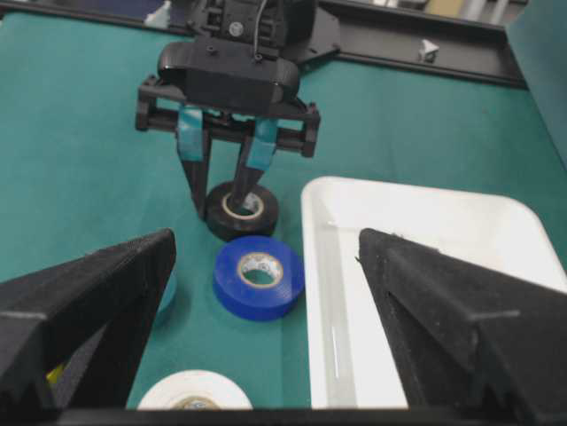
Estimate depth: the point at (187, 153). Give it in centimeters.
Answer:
About 42.4 cm.
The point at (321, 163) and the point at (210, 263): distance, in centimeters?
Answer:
About 17.7 cm.
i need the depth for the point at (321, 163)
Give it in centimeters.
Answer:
About 58.0 cm.
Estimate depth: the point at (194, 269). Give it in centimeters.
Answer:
About 45.6 cm.
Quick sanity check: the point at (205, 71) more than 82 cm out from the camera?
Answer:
No.
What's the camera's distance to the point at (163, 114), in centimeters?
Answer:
About 42.3 cm.
